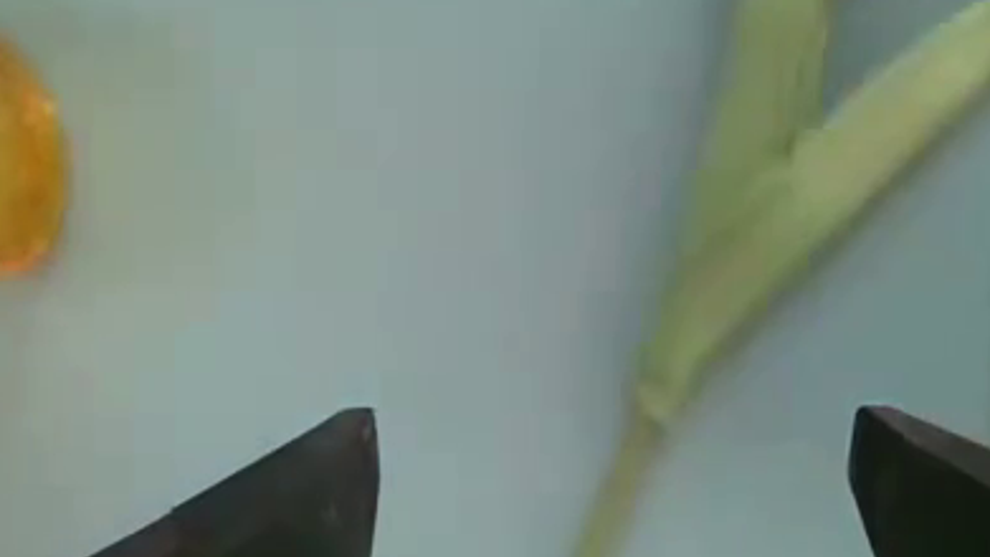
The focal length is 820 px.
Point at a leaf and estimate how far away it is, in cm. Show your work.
Position in the image: (806, 201)
Endpoints: (825, 126), (885, 188)
Span in the image = √((885 − 825)² + (188 − 126)²) = 86 px
True span ≈ 1.4 cm
Distance from the camera = focal length × true span / span in the image = 820 × 1.4 / 86 = 13.3 cm
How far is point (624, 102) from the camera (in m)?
0.147
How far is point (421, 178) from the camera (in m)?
0.164
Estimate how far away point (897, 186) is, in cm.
13.3
